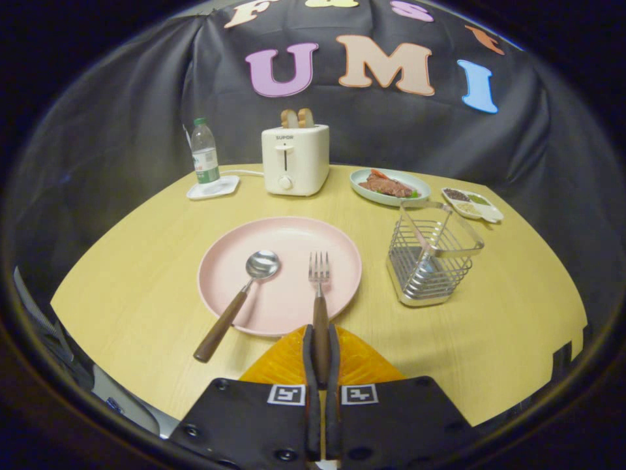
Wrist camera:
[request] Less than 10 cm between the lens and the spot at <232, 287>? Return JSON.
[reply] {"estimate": false}
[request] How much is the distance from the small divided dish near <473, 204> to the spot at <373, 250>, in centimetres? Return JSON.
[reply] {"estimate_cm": 37.6}
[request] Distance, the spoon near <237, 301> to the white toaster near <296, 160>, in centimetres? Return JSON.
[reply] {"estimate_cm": 32.4}
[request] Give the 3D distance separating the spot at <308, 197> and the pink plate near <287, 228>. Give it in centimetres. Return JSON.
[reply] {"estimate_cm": 16.4}
